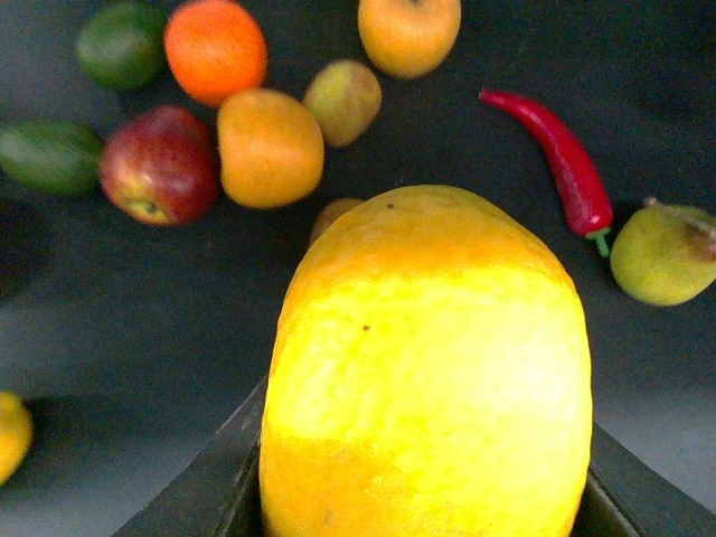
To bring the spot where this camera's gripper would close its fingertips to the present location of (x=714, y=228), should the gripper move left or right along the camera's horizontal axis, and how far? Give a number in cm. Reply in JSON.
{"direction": "right", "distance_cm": 24.6}

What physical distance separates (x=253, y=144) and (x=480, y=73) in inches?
10.03

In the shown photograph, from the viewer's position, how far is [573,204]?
14.98 inches

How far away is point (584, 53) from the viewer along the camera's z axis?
453 millimetres

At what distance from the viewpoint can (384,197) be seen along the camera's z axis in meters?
0.078

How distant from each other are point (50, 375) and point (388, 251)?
0.363 metres

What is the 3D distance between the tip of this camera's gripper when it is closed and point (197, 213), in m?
0.266

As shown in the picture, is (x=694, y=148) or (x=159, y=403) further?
(x=694, y=148)

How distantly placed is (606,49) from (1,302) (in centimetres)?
60.4

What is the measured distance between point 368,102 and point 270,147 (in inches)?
4.21

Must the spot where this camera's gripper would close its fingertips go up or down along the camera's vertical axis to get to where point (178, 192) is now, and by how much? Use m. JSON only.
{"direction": "up", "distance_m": 0.078}

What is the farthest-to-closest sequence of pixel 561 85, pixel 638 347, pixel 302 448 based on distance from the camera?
1. pixel 561 85
2. pixel 638 347
3. pixel 302 448

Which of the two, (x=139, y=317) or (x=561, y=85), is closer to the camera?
(x=139, y=317)

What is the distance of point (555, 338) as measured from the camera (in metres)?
0.063

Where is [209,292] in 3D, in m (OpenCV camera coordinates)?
(-0.118, 0.015, 0.354)

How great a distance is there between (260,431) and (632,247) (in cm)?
36.3

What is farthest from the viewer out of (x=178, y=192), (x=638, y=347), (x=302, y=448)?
(x=638, y=347)

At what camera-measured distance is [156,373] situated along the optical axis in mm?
334

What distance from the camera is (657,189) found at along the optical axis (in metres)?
0.411

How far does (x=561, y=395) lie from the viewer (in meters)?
0.062

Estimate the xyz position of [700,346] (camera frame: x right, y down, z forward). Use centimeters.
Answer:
(28.7, 6.1, 37.0)

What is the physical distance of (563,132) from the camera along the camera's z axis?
39.6 cm

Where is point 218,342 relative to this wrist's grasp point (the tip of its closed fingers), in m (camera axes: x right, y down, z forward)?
(-0.115, 0.031, 0.242)

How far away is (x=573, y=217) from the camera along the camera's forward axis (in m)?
0.380

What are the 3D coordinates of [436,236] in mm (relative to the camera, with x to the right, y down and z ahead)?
(12, -5, 66)

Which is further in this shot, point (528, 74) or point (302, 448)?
point (528, 74)
